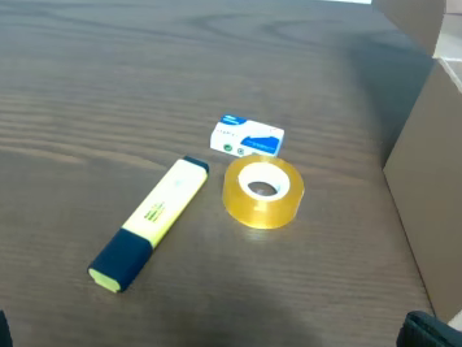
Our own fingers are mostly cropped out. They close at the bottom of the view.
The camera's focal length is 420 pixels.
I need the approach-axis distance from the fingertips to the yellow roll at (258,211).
The yellow roll at (258,211) lies ahead of the gripper tips, along the gripper axis, by 174 millimetres.
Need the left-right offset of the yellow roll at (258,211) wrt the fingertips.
To line the gripper up with the yellow roll at (258,211), it needs to move 39 millimetres to the right.
